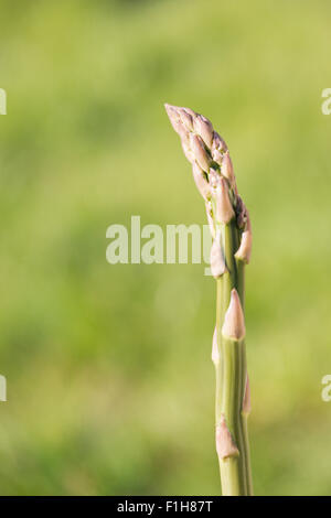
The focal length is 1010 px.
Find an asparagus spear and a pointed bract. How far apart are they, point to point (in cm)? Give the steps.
Asparagus spear: at (228, 290), depth ≈ 39.6 cm
Pointed bract: at (234, 319), depth ≈ 38.8 cm
Offset in the image plane ≈ 1.1 cm
Depth offset = 39.6 - 38.8 = 0.8 cm
Distance = √(offset in the image plane² + depth offset²) = √(1.1² + 0.8²) = 1.4 cm
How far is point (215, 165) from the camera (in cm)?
44.6
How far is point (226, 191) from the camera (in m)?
0.421
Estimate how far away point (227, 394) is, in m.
0.391
